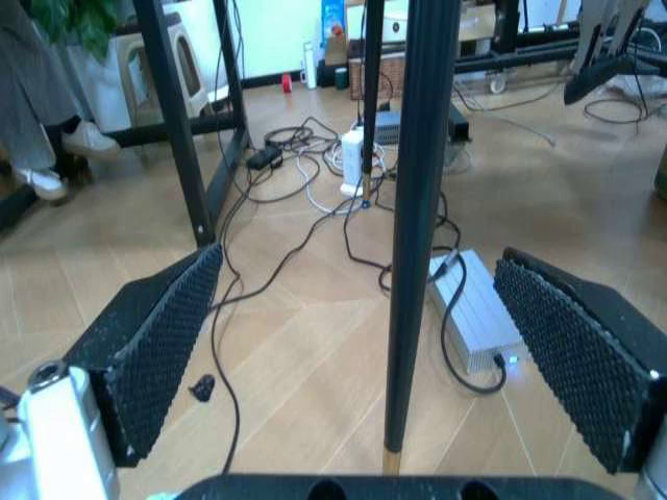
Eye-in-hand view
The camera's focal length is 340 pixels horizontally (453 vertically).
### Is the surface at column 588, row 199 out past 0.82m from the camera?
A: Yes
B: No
A: Yes

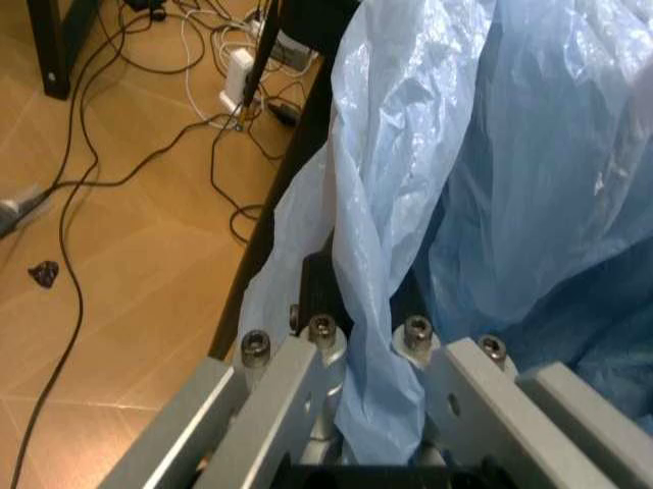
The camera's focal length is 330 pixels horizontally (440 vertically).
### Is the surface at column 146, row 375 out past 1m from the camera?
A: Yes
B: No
B: No

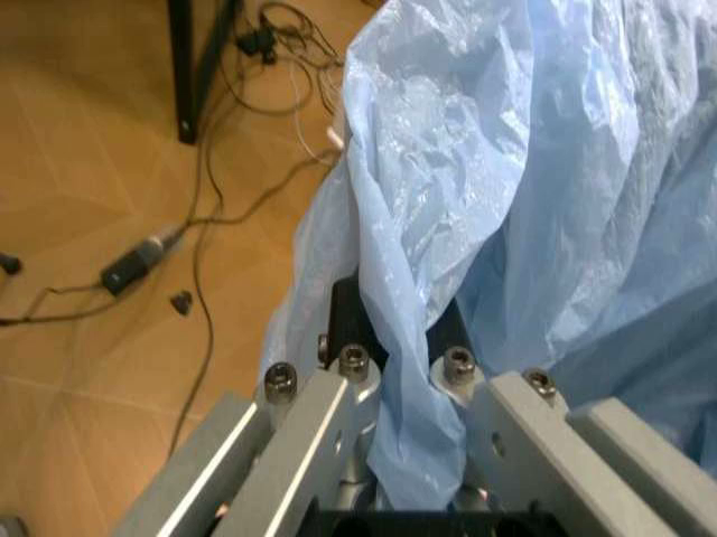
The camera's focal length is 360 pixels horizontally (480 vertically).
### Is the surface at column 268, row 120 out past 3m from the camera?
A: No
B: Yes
A: No

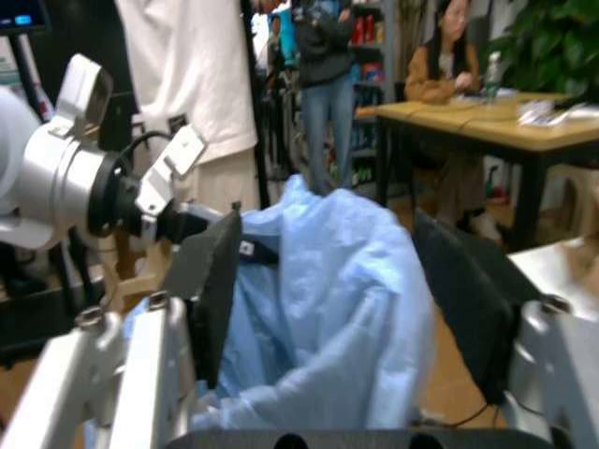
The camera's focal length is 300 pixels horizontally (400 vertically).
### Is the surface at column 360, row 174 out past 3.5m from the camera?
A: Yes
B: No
B: No

